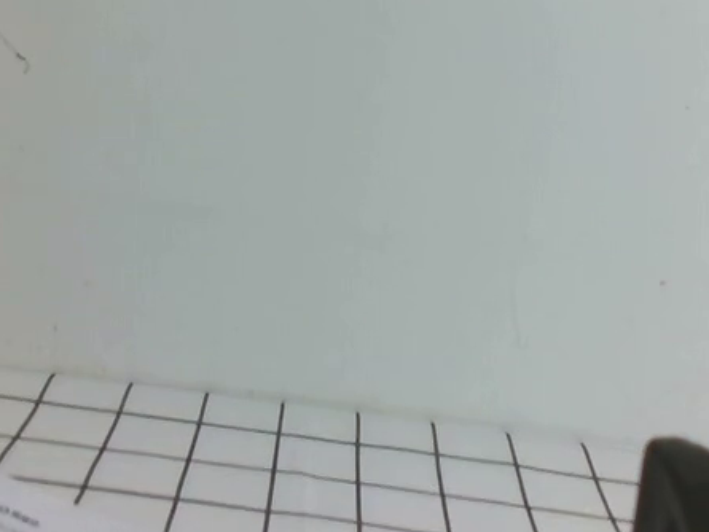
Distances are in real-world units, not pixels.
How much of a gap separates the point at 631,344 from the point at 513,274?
0.088 meters

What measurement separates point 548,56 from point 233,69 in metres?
0.173

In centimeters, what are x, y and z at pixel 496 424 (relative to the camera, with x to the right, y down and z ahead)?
(9.0, 10.1, 62.2)

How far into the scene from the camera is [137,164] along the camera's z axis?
0.550m

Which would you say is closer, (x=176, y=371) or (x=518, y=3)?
(x=518, y=3)

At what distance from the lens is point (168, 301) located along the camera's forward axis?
22.94 inches

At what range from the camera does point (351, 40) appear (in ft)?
1.729

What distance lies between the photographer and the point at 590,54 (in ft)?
1.750

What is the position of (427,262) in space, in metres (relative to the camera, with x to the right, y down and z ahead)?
(0.044, -0.002, 0.578)

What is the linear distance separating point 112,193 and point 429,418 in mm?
242

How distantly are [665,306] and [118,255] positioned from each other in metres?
0.330

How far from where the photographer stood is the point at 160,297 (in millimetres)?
581

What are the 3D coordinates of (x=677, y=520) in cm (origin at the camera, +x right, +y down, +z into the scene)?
(3.3, 2.6, 10.2)

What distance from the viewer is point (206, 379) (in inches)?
23.75

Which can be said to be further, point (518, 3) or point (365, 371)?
point (365, 371)

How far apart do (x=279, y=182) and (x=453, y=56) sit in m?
0.121

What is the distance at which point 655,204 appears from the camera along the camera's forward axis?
56.8 cm

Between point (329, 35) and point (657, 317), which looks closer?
point (329, 35)

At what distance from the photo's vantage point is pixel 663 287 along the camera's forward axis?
23.17 inches

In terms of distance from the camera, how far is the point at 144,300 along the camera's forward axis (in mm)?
582
